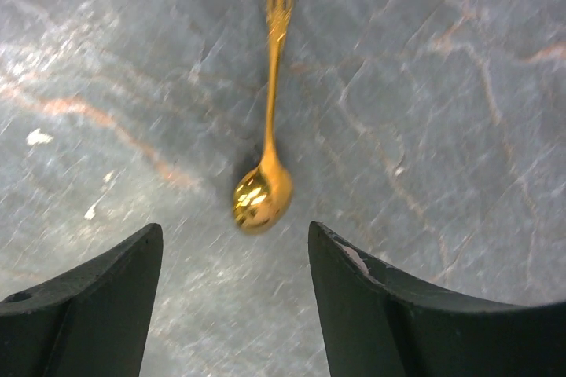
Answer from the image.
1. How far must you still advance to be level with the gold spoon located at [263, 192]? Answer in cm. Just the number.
4.2
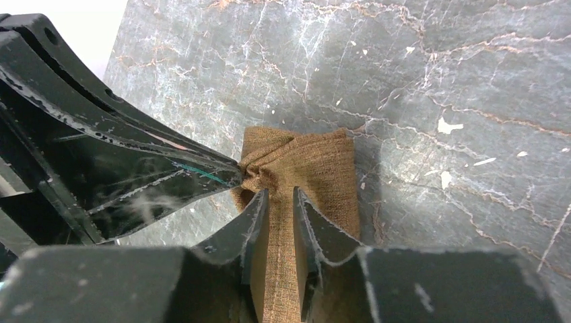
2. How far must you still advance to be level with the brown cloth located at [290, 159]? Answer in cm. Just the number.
2.3
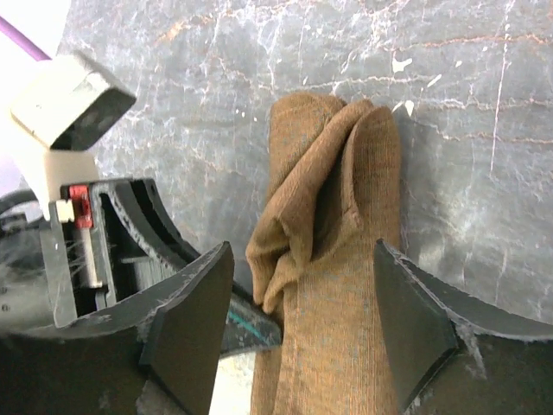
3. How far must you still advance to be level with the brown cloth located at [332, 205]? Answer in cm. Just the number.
3.3
